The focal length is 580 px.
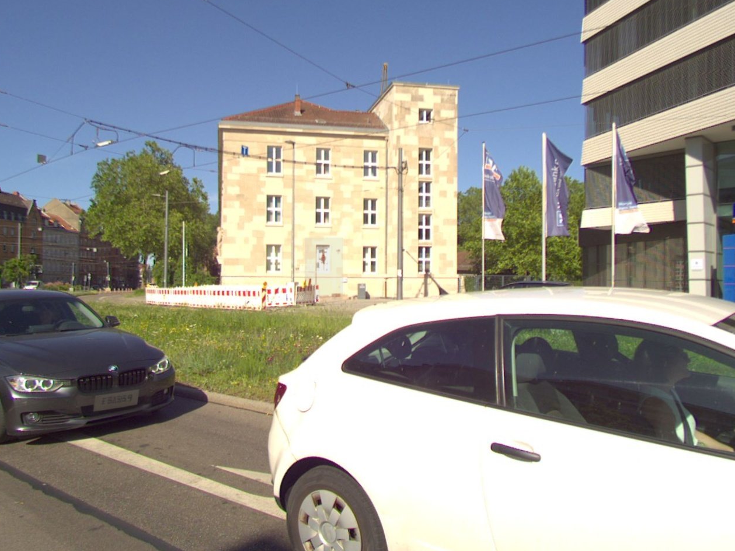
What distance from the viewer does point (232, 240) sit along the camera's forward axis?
134 feet

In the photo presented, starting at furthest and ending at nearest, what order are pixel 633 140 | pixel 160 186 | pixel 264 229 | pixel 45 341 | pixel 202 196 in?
pixel 202 196 > pixel 160 186 > pixel 264 229 > pixel 633 140 > pixel 45 341

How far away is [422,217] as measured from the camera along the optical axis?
43273 millimetres

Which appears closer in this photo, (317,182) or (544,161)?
(544,161)

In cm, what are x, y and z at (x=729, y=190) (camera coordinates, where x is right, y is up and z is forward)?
(1967, 453, 3363)

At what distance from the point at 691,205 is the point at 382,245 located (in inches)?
796

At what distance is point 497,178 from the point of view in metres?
25.2

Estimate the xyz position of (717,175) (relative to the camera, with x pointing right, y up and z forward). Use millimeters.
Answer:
(17677, 4951, 31183)

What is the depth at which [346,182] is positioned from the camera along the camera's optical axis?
4314 centimetres

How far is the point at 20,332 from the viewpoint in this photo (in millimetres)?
6950

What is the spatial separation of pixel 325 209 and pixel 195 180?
2997 centimetres

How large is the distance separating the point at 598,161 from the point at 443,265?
498 inches

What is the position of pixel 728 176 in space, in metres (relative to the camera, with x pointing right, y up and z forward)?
(18.03, 4.83, 30.89)

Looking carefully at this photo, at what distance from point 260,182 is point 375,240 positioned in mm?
9392

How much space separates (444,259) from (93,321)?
123 feet

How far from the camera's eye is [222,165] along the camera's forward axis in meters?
48.3

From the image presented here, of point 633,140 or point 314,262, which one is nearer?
point 633,140

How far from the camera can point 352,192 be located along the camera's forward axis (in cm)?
4333

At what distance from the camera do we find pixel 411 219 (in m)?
42.8

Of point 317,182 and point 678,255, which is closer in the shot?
point 678,255

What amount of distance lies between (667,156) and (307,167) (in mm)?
22680

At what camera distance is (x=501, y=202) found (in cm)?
2535

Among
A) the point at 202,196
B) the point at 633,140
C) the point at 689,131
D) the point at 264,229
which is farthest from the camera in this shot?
the point at 202,196
